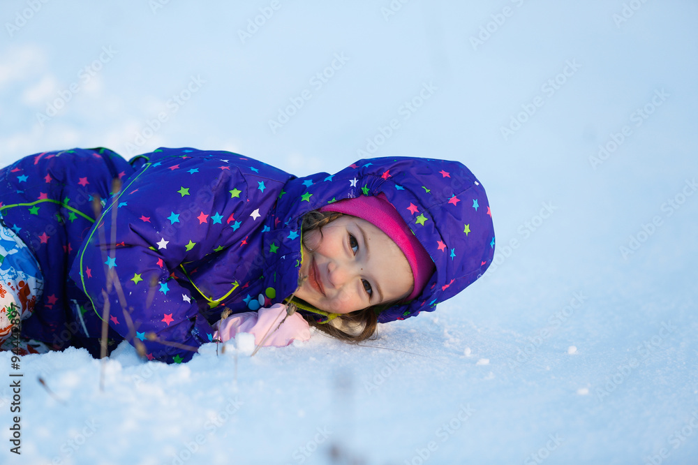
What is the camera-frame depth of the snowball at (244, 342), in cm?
179.0
